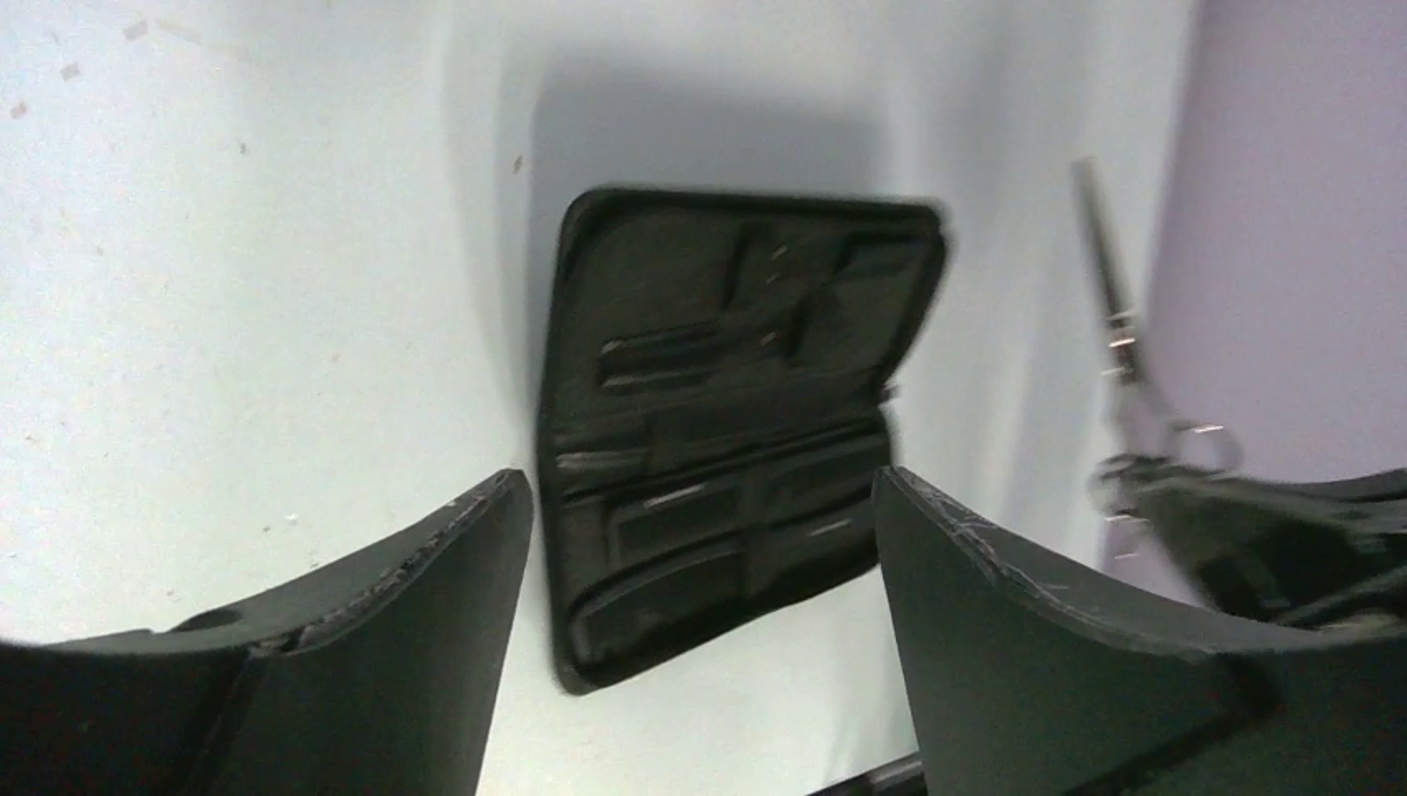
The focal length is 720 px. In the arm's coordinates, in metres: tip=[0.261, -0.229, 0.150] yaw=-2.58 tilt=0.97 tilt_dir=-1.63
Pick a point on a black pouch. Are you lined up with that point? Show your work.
Black pouch: at (740, 302)
Where the gripper would land, going straight down: (449, 413)
Gap right in the picture ≈ 0.115 m
Gap up in the picture ≈ 0.039 m
Picture right, in the arm's axes = (cos(yaw), sin(yaw)) = (cos(-2.58), sin(-2.58)) = (-0.846, -0.533)
Picture up, in the arm's axes = (-sin(yaw), cos(yaw)) = (0.533, -0.846)
Move = gap right * picture right + gap up * picture up = 0.115 * (-0.846, -0.533) + 0.039 * (0.533, -0.846) = (-0.077, -0.094) m
Target = tip + move = (0.261, -0.229) + (-0.077, -0.094) = (0.184, -0.323) m
Length of the move = sqrt((-0.077)^2 + (-0.094)^2) = 0.122 m
Lined up (within 0.02 m)? 0.122 >= 0.02, so no
